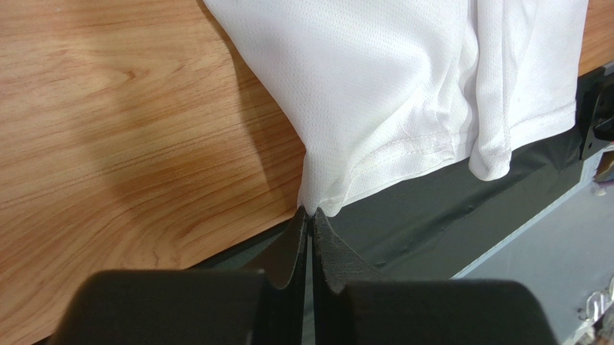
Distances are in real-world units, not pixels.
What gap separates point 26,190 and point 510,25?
0.224 meters

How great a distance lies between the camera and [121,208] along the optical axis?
0.369 ft

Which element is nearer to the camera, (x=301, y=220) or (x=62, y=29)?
(x=62, y=29)

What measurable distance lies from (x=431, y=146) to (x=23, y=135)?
17.4 centimetres

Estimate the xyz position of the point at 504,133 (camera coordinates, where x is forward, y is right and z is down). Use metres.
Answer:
(0.178, 0.111, -0.024)

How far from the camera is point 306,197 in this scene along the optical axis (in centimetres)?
13.9

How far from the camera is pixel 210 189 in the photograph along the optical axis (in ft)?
0.418

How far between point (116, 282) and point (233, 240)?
111 mm

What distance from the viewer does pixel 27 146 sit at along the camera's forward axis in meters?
0.093

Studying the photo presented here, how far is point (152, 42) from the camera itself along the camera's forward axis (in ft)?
0.329

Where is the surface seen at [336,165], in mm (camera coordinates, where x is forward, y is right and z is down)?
(135, 11, -4)

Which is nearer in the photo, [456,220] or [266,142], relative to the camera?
[266,142]

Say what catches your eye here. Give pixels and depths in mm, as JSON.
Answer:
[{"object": "black strip", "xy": [447, 208], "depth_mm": 213}, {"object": "white t-shirt", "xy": [404, 86], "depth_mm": 145}]

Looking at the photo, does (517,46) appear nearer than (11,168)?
No

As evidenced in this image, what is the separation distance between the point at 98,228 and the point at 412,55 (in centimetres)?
14.8

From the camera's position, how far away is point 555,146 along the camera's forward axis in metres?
0.262

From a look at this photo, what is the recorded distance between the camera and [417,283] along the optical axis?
0.108ft

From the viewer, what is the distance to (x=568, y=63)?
0.205 meters
